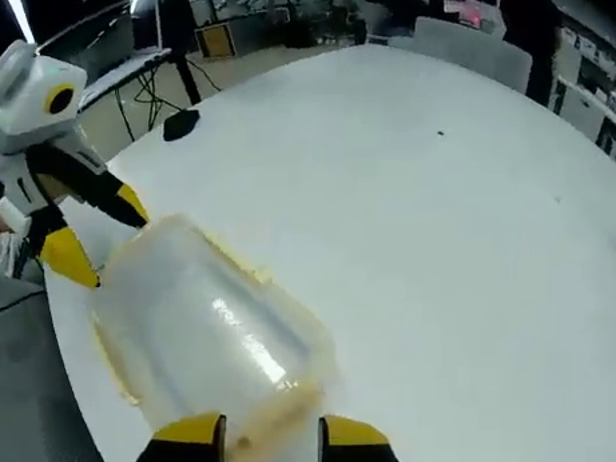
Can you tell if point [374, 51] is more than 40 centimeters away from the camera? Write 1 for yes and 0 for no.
1
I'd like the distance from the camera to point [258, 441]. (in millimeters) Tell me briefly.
Point [258, 441] sits 156 millimeters from the camera.
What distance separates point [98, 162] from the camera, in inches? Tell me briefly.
The depth of point [98, 162] is 7.6 inches.
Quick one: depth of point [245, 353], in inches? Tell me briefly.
In camera coordinates, point [245, 353] has a depth of 7.8 inches.
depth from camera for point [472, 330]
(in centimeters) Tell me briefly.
In this image, the depth of point [472, 330] is roughly 20.0 centimeters.
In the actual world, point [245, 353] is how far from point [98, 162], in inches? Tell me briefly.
Measured point to point, point [245, 353] and point [98, 162] are 8.3 inches apart.
